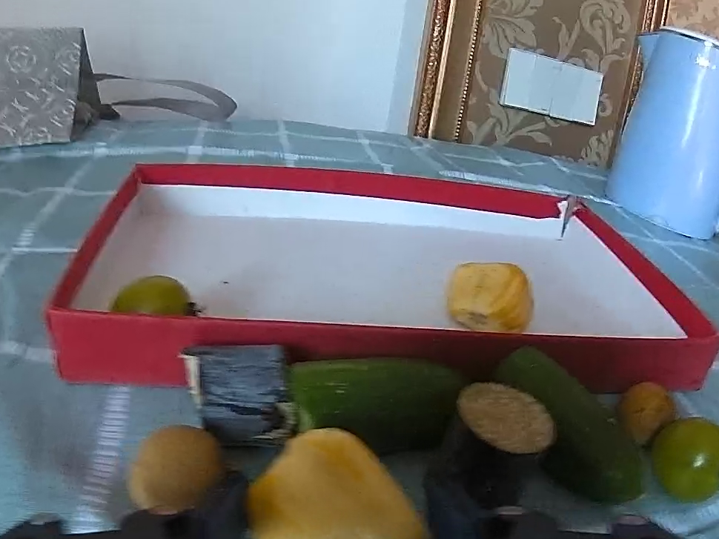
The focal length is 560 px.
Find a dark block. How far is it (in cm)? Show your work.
Pixel: (242, 391)
Opposite edges: (231, 345), (252, 446)
Size in pixels = sqrt((252 - 231)^2 + (446 - 345)^2) = 103 px
Physical size ≈ 3.3 cm
Distance from the camera = focal length * physical size / size in pixels = 560 * 3.3 / 103 = 17.9 cm
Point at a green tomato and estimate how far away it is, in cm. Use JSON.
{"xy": [691, 457], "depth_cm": 17.8}
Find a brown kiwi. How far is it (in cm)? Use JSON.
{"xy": [176, 478], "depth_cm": 14.5}
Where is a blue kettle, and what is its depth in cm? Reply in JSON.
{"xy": [695, 133], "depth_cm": 48.4}
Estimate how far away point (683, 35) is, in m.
0.446
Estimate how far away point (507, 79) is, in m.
0.712
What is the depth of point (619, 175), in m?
0.567
